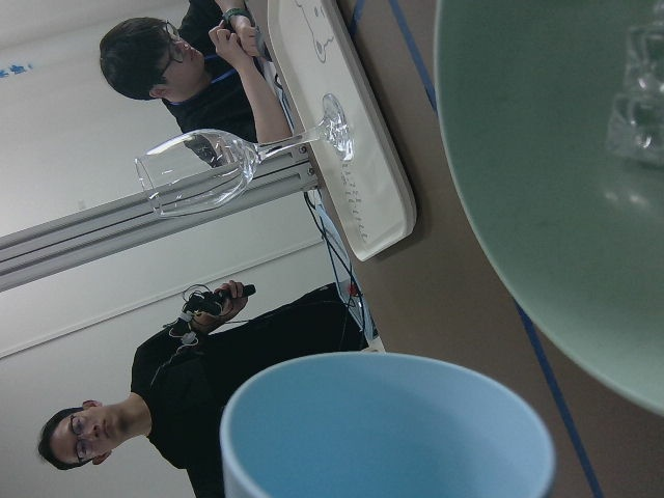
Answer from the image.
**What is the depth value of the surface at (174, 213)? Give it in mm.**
465 millimetres from the camera.

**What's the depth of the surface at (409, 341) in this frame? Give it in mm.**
Close to 533 millimetres.

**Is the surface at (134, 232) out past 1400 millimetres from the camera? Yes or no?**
No.

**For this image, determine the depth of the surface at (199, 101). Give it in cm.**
It's roughly 141.0 centimetres from the lens.

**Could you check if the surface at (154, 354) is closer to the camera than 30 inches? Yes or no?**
No.

